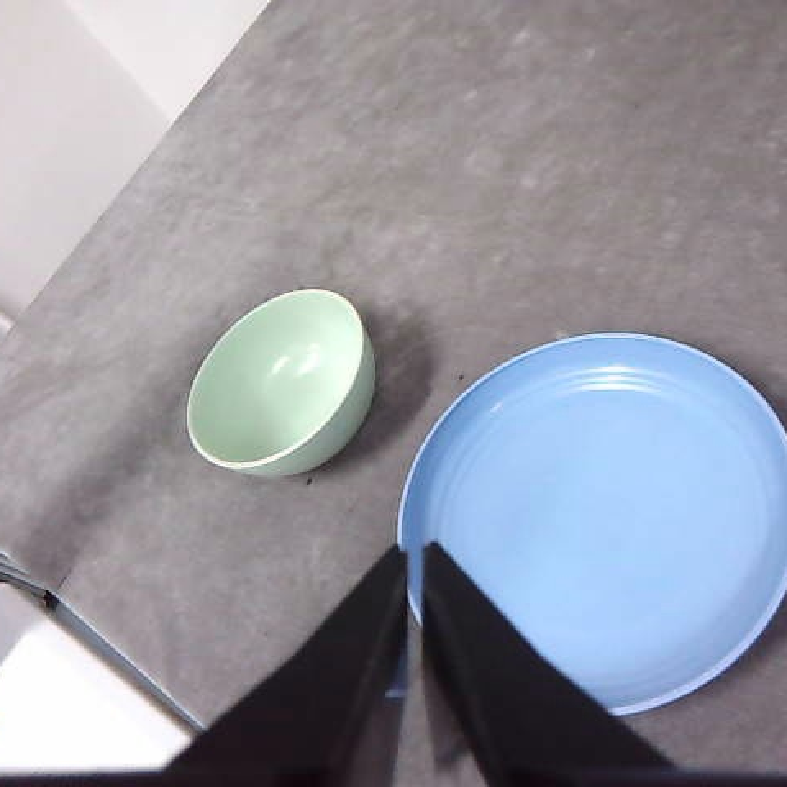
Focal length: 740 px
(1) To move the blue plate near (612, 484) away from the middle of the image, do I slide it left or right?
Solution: right
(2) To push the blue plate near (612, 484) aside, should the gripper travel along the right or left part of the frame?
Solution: right
